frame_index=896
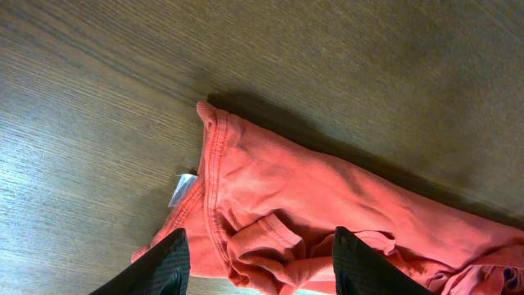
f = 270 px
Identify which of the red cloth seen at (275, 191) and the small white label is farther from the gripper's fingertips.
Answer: small white label
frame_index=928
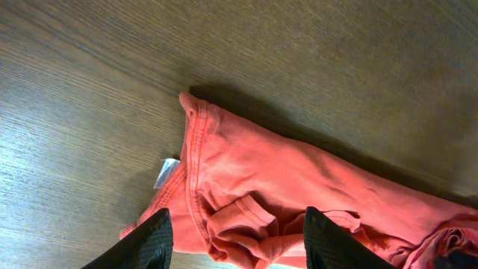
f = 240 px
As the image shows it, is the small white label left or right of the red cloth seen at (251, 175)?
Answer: left
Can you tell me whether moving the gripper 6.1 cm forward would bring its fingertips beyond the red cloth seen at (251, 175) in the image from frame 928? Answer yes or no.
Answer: No.
